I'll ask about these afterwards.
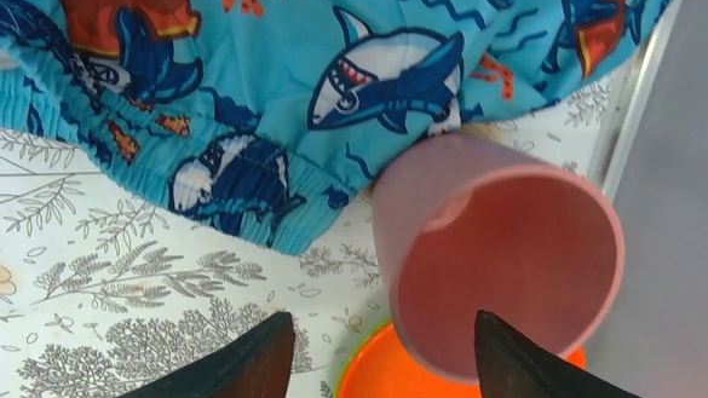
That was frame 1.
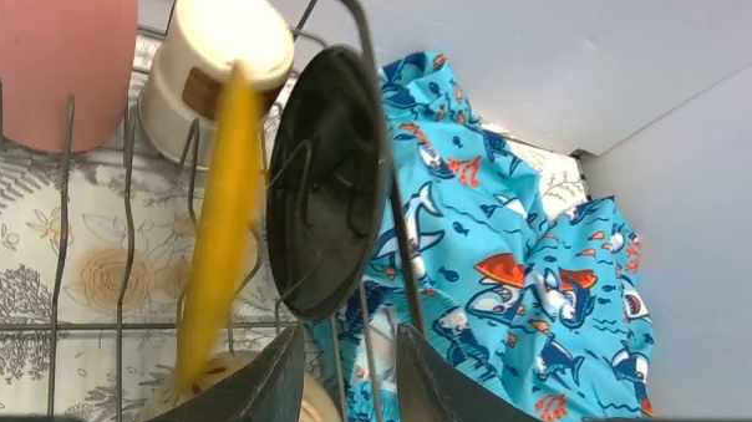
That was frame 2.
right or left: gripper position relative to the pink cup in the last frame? right
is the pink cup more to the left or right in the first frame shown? right
